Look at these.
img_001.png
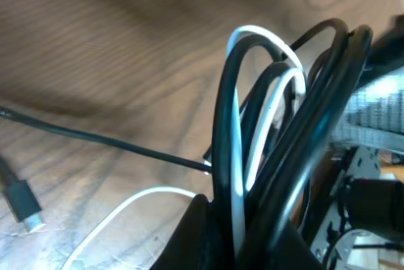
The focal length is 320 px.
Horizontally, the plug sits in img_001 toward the left.
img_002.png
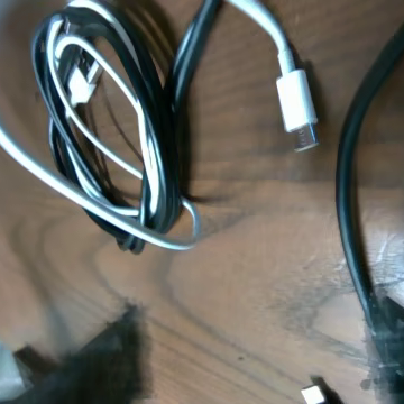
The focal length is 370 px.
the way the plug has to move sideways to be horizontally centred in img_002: left.
